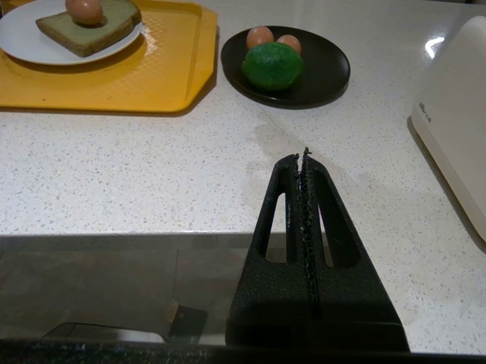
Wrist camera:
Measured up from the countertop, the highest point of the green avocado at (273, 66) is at 2.4 inches.
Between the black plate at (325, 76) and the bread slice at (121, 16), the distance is 12.7 inches.
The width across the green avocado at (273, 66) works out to 2.7 inches.
